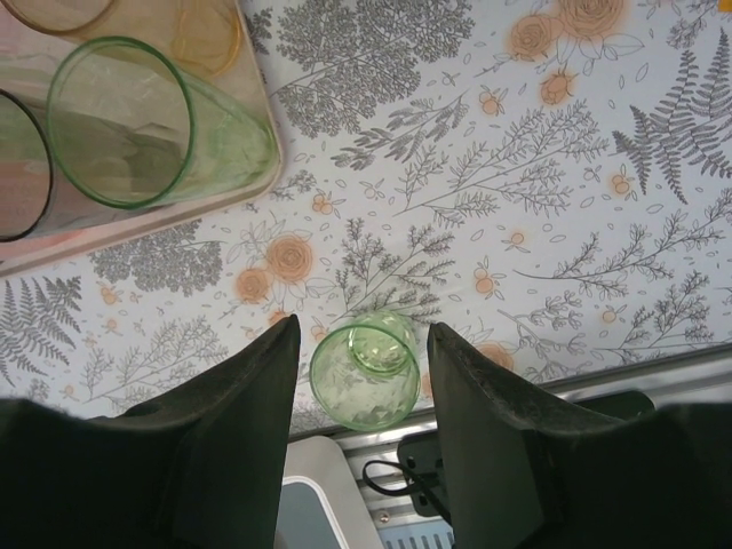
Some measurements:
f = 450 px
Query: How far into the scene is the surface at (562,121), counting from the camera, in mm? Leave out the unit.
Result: 315
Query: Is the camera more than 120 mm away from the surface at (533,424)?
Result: No.
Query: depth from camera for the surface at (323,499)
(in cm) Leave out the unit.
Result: 32.9
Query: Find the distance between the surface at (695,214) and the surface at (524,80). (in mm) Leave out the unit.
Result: 152
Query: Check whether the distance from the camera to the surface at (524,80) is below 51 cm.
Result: Yes.
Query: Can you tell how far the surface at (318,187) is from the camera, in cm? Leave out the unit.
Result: 35.5
